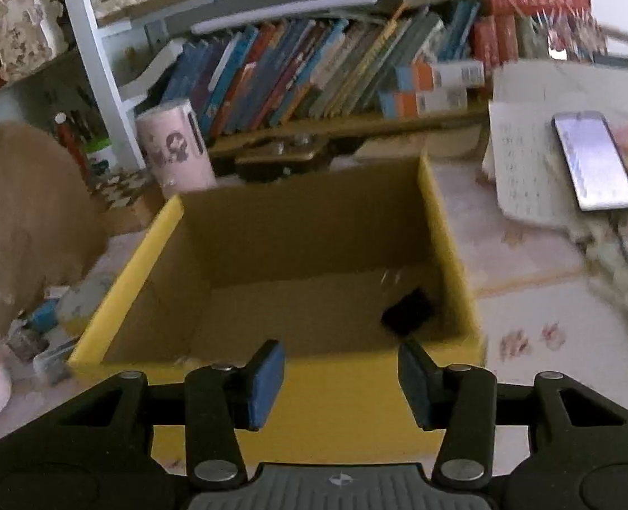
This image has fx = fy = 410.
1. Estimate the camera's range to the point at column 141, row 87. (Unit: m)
Close to 0.665 m.
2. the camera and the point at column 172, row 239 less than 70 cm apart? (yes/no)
Yes
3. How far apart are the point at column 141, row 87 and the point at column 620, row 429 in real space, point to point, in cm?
approx 78.3 cm
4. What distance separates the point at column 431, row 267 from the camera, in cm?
About 39.5 cm.
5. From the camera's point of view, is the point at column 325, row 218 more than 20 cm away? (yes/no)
Yes
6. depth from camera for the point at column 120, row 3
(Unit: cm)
Somewhere near 55.0 cm.
